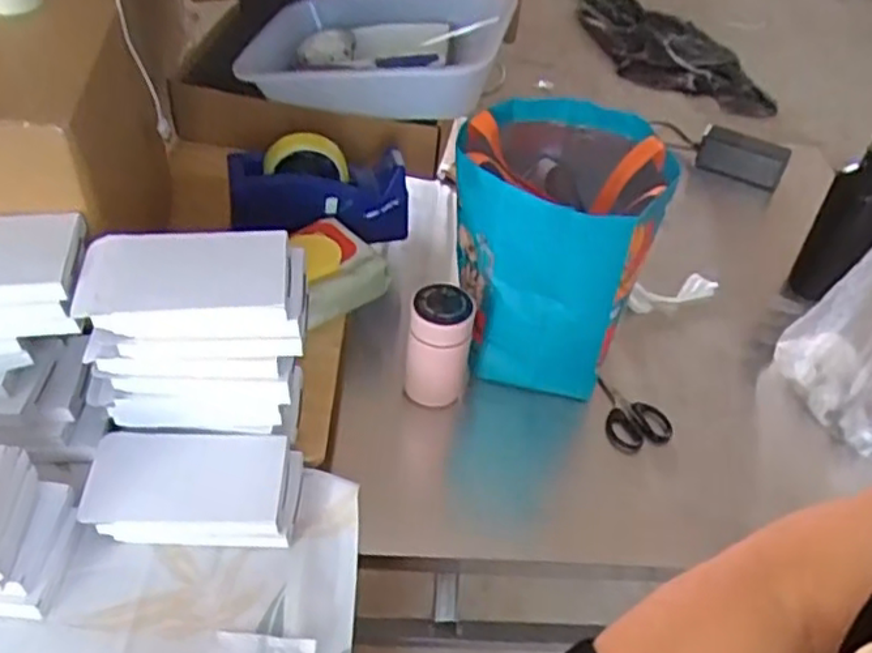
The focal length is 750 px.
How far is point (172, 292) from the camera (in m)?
0.572
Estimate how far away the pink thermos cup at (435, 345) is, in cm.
76.9
